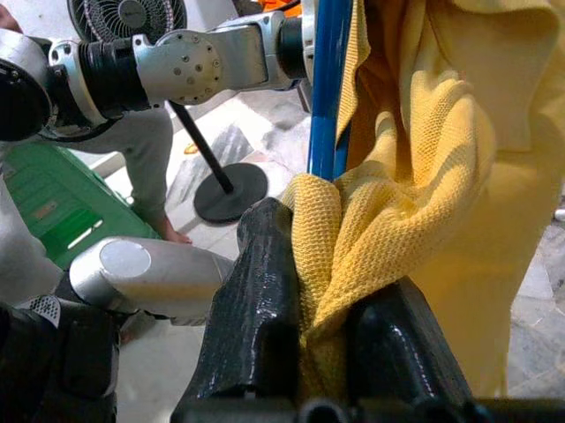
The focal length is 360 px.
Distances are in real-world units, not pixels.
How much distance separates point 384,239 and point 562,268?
1.031 m

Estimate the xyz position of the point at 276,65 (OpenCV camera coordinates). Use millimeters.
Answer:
(-5, -120, 300)

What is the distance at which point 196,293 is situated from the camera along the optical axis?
400 millimetres

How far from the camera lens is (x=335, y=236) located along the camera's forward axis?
6.7 centimetres

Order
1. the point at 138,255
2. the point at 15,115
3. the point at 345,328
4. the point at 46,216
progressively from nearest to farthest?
the point at 345,328 < the point at 15,115 < the point at 138,255 < the point at 46,216

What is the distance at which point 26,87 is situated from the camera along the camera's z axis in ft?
0.847

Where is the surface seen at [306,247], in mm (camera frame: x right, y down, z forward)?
(4, 7, 65)

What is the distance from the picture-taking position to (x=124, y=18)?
30.93 inches

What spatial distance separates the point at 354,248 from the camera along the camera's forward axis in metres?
0.063

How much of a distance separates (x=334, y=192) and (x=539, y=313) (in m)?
0.967

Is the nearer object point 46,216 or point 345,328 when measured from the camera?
point 345,328

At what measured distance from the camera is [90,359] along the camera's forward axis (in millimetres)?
294

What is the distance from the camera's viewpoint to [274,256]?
0.063 m

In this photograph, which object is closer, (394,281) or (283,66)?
(394,281)

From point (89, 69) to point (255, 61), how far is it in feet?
0.423

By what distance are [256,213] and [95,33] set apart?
895 millimetres

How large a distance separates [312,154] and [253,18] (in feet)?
0.848

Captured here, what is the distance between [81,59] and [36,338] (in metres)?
0.214

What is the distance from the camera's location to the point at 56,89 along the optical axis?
0.272 m

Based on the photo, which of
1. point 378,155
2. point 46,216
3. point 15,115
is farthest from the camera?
point 46,216

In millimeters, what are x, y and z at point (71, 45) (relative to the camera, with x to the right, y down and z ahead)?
(-161, -124, 270)

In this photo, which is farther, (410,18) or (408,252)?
(410,18)

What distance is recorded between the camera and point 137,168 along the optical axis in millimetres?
962
